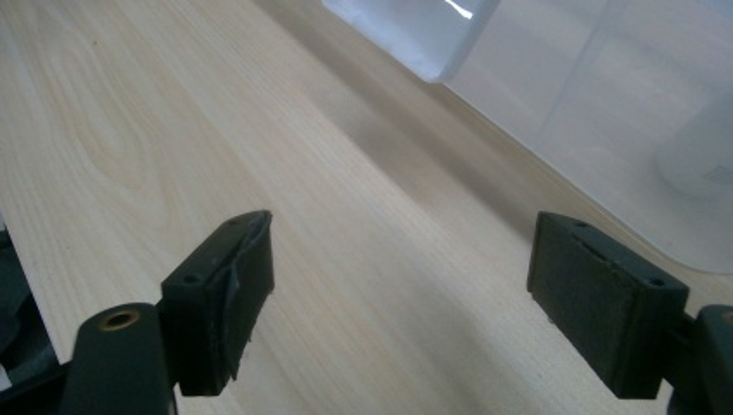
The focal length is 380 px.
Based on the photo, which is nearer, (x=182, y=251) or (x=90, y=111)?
(x=182, y=251)

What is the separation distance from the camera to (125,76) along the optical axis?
21.7 centimetres

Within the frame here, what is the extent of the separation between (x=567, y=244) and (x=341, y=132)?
12.5 cm

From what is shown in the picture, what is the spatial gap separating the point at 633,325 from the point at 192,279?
8.0 cm

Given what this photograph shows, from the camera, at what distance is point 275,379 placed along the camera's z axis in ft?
0.470

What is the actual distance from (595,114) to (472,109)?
5.7 centimetres

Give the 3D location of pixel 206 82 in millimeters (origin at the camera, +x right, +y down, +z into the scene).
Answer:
(-89, -70, 209)

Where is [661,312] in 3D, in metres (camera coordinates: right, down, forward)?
(0.052, 0.019, 0.066)

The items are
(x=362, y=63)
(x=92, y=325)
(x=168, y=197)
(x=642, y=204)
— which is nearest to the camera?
(x=92, y=325)

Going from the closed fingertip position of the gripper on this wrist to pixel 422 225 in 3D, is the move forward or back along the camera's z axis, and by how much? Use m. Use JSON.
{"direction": "forward", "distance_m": 0.050}

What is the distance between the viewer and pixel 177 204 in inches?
7.03

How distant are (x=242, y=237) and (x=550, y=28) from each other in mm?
201

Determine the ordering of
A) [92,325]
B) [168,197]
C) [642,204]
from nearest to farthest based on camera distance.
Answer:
[92,325] < [642,204] < [168,197]

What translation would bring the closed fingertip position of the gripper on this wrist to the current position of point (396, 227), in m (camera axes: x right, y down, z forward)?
(0.005, 0.002, 0.051)

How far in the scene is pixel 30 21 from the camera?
246mm

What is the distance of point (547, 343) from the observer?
0.457 ft

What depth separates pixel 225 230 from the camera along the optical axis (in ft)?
0.282

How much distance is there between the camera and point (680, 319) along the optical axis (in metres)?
0.066

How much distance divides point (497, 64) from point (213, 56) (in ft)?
0.520

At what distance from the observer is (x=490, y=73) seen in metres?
0.192

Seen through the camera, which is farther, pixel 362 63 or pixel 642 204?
pixel 362 63

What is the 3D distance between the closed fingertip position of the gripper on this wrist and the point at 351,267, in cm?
5.2

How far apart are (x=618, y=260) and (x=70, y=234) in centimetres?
21.8

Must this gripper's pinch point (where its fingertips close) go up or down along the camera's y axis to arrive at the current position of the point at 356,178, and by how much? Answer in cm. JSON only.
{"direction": "up", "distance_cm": 2.0}

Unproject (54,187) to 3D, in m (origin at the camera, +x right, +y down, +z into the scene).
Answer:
(-0.159, -0.010, 0.190)

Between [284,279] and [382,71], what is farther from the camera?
[382,71]

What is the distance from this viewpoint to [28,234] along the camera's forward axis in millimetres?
181
